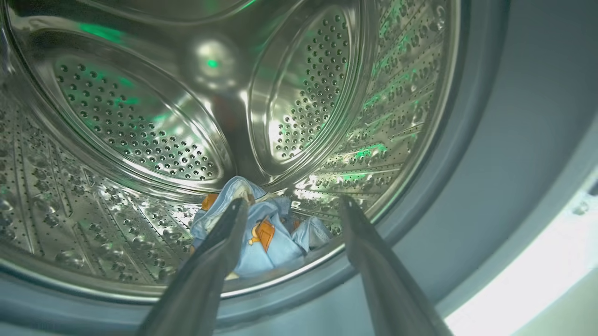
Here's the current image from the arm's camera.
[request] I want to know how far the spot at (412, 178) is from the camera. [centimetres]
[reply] Around 15.7 centimetres.
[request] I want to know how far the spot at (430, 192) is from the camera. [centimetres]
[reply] Around 14.2 centimetres.
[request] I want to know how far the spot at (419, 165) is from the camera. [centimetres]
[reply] Around 15.2 centimetres.
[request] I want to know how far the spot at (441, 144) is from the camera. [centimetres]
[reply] Around 13.6 centimetres.
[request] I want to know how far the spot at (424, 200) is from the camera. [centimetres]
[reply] Around 14.5 centimetres.
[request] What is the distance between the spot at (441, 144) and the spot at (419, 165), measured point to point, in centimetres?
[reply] Around 2.1 centimetres.
